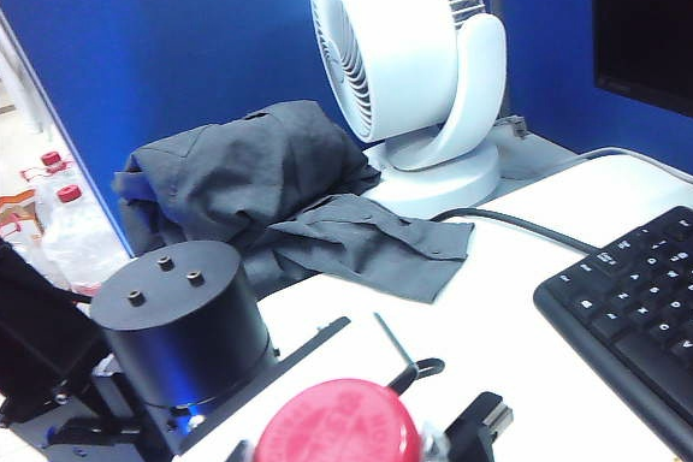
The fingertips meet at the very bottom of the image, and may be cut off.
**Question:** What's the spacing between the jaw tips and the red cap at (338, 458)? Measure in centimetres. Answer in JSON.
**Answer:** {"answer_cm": 0.5}

